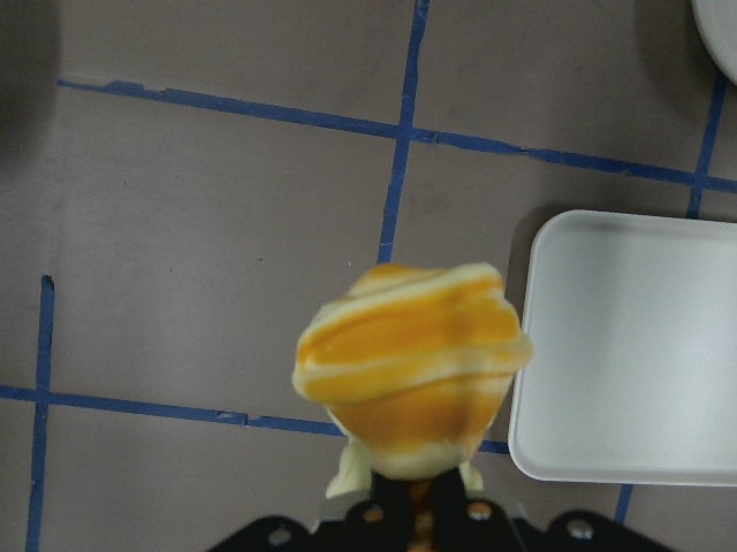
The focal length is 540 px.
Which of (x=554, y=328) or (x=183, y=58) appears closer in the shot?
(x=183, y=58)

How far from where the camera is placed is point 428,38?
0.390 meters

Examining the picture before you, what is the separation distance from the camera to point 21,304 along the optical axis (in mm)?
399

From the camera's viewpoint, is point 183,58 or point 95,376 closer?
point 183,58

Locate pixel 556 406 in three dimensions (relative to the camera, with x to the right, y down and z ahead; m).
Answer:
(0.152, 0.107, 0.438)

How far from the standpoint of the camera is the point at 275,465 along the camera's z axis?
0.432 metres

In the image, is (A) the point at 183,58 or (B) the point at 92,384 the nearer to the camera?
(A) the point at 183,58

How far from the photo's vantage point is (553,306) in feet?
1.395

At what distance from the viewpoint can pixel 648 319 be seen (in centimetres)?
43.2

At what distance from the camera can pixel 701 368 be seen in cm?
44.1

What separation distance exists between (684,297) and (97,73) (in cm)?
47.7

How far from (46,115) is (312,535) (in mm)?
383

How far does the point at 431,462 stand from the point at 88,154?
14.04 inches

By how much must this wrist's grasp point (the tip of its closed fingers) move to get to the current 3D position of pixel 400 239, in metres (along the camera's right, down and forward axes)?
(0.011, -0.086, 0.251)

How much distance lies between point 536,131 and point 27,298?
402 mm

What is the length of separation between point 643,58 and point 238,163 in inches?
12.34

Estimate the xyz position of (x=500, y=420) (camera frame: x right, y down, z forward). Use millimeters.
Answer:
(106, 118, 438)

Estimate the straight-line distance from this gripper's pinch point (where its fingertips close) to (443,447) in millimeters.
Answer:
23

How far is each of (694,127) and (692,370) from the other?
19.7cm

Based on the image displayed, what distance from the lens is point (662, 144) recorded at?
414 millimetres

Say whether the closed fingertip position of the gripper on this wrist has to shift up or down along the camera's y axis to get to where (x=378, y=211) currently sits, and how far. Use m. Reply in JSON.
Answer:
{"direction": "up", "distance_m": 0.107}

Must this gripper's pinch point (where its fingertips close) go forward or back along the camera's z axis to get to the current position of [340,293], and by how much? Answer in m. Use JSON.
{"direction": "forward", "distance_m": 0.254}

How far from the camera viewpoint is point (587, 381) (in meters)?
0.437

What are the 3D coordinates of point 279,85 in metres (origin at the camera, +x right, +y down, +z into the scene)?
(-0.066, -0.138, 0.388)

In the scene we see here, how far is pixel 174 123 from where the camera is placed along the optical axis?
0.386m
